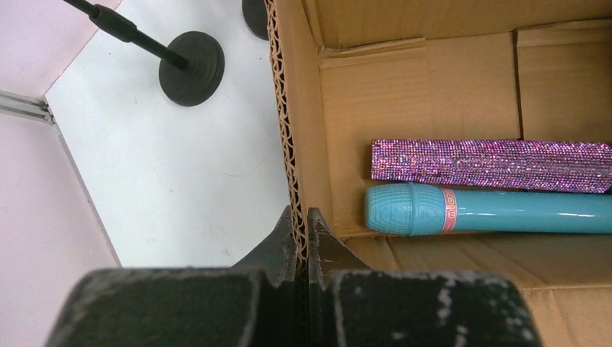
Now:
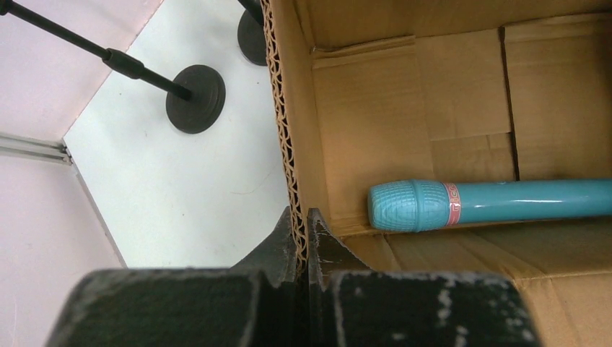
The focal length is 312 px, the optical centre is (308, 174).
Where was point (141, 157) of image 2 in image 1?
[130, 125]
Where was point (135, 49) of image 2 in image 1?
[128, 9]
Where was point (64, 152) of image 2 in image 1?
[46, 110]
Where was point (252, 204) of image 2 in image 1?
[245, 187]
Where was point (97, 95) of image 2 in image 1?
[83, 53]
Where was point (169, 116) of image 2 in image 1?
[162, 84]
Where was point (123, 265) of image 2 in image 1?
[106, 237]
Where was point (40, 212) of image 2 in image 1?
[17, 174]
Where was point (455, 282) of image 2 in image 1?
on the gripper
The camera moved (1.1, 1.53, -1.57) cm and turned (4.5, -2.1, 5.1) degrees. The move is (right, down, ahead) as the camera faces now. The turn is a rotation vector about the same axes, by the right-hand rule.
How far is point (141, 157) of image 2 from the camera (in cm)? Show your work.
In image 1: (130, 125)
Lens distortion: small
Without the rotation = (130, 125) rotated by (-4.5, 2.1, -5.1) degrees = (144, 166)
Parallax in y = 166 − 157 = 9 px, too small to triangulate
Depth by eye ≈ 53.0 cm
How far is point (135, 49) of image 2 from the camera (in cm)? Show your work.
In image 1: (128, 9)
Lens distortion: small
Without the rotation = (128, 9) rotated by (-4.5, 2.1, -5.1) degrees = (137, 57)
Parallax in y = 57 − 49 = 8 px, too small to triangulate
Depth by eye ≈ 57.5 cm
